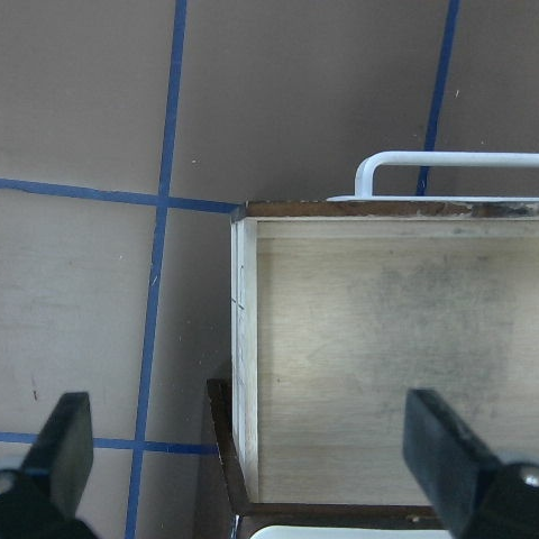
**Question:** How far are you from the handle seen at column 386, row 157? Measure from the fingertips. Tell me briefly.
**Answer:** About 237 mm.

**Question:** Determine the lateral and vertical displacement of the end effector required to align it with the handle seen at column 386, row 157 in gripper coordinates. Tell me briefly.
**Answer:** Go 99 mm right and 71 mm up.

